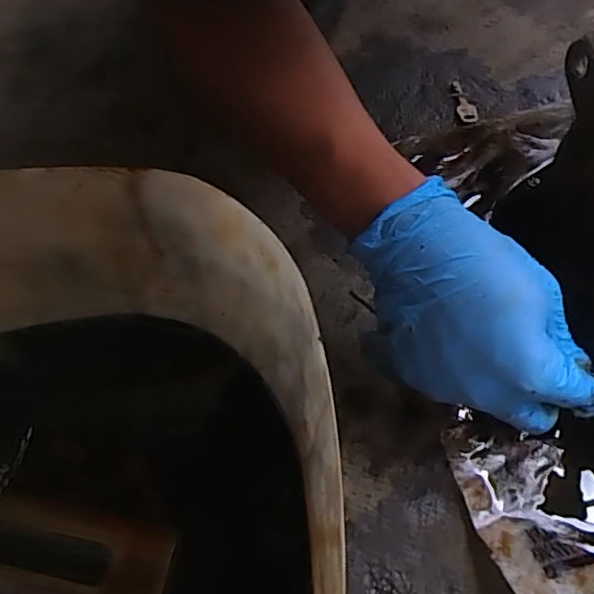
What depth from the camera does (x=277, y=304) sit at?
261 millimetres

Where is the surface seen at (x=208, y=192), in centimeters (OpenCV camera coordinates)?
(-3.6, -4.5, 22.6)

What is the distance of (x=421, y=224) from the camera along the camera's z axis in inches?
10.54

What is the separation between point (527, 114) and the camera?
1.468 ft

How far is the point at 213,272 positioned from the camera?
0.29m

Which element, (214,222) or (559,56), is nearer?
(214,222)

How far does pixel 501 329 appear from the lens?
0.852 feet

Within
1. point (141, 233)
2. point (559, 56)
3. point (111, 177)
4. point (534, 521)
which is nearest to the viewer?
point (111, 177)

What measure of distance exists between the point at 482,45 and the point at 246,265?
0.37m

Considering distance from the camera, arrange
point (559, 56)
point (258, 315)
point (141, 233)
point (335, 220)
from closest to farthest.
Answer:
point (141, 233)
point (258, 315)
point (335, 220)
point (559, 56)

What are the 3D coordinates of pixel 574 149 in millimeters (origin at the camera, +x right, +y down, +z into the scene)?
(183, -99, 360)

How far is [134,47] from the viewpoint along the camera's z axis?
1.630 ft

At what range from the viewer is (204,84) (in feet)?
1.18

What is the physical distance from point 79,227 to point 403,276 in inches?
6.28

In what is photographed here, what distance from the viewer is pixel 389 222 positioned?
27.3 cm

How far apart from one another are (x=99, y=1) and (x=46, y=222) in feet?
1.18

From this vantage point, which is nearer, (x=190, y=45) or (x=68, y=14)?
(x=190, y=45)

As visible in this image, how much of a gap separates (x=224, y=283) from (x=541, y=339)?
15.7 centimetres

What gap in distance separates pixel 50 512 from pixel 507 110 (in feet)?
1.41

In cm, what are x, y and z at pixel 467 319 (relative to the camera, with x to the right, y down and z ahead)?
(7.9, 0.8, 26.4)

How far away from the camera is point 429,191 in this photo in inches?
10.54

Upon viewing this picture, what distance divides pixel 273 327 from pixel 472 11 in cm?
39.2

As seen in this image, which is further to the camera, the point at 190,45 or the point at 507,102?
the point at 507,102
